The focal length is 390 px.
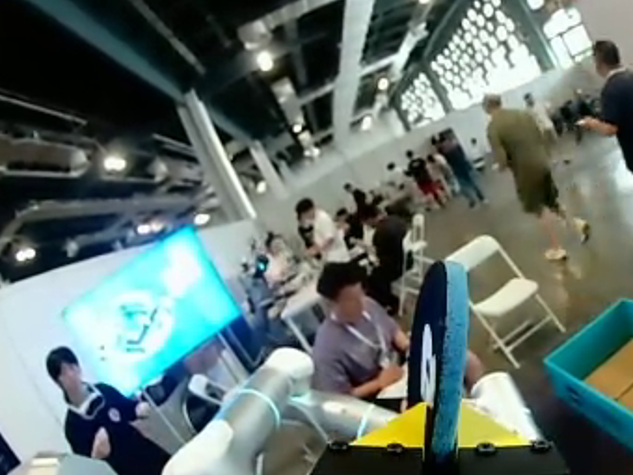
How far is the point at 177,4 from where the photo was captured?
4.696 m

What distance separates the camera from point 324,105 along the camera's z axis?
792.9 cm

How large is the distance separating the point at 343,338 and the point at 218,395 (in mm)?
2481

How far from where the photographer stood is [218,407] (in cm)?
355.9

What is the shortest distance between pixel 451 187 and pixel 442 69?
8.278 feet

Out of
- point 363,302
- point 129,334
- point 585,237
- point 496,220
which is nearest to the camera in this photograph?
point 363,302

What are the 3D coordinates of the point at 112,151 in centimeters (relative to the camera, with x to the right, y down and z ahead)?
(-386.5, -153.9, 642.4)

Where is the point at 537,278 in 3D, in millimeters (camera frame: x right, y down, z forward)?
(1949, 362, 3085)

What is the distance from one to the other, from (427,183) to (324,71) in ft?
10.450

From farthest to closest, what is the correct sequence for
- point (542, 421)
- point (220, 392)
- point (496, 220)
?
point (496, 220)
point (220, 392)
point (542, 421)

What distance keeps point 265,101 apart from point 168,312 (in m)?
6.596

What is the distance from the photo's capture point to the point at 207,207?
25.922ft

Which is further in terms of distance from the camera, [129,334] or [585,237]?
[585,237]

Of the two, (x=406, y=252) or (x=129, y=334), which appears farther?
(x=406, y=252)

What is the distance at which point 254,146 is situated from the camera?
8090 millimetres

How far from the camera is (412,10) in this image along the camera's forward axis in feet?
22.309

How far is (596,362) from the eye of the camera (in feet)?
2.637

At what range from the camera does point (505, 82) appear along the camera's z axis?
22.096 feet

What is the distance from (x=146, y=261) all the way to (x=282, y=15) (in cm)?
499.8

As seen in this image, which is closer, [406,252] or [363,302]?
[363,302]

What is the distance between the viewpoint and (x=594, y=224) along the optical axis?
3.274 metres

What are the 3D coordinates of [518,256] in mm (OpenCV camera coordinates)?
(2139, 190, 3782)

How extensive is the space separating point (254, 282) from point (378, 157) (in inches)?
155.91
